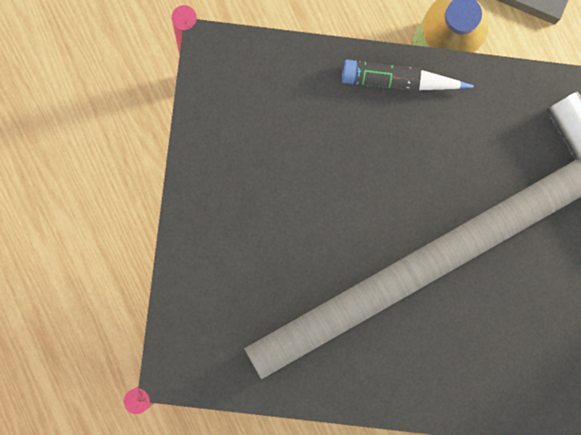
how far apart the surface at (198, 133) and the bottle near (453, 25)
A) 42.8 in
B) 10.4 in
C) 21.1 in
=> B
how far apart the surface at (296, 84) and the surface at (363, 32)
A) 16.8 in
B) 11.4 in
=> B
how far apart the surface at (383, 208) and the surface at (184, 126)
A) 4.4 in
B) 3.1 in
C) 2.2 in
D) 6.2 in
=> D
